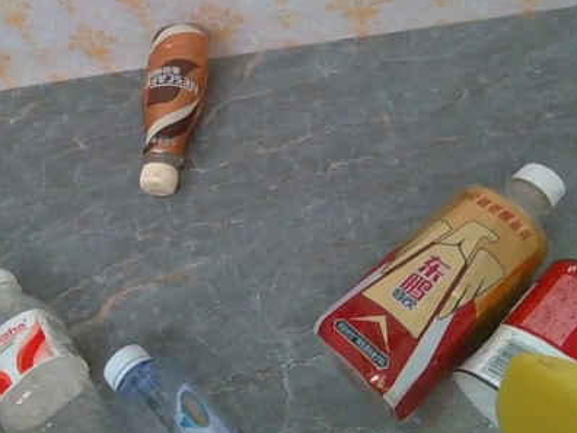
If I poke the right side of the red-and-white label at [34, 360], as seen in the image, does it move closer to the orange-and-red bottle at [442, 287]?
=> No.
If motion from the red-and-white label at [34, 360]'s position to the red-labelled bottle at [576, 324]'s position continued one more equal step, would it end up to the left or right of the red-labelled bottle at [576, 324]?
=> Right.
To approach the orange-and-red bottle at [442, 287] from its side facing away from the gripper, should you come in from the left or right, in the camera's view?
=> Right.
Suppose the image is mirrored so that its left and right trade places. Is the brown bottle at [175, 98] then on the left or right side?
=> Right.
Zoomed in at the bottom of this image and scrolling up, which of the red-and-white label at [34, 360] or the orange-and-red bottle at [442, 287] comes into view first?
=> The red-and-white label.
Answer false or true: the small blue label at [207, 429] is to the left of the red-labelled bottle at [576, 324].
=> True.
